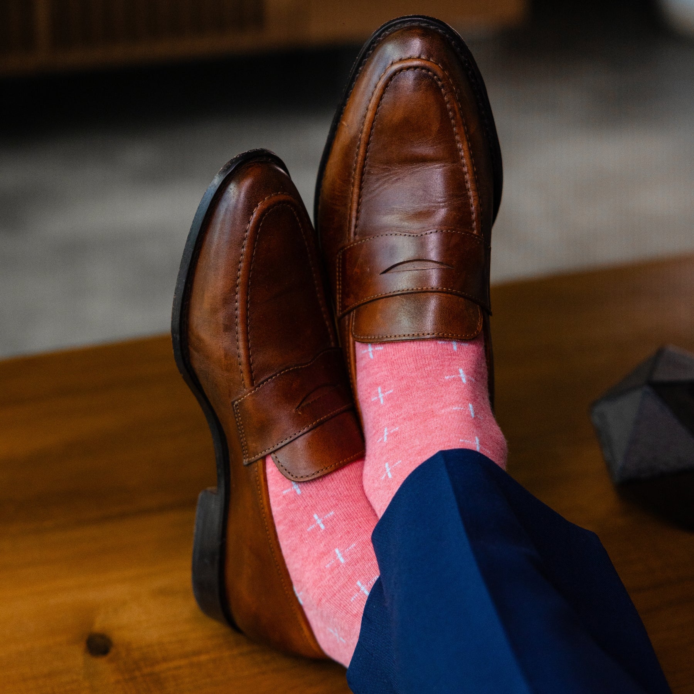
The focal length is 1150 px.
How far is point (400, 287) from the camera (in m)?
0.664
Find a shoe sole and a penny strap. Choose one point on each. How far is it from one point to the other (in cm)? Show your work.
Shoe sole: pixel (220, 492), depth ≈ 62.5 cm
Penny strap: pixel (413, 266), depth ≈ 66.8 cm
Gap across the image ≈ 16.5 cm
Depth gap = 66.8 − 62.5 = 4.3 cm
Distance = √(gap across the image² + depth gap²) = √(16.5² + 4.3²) = 17.1 cm
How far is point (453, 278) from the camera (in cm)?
65.9
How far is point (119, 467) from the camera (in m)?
0.686
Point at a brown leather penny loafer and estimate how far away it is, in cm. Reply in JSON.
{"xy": [258, 386], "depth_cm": 62.9}
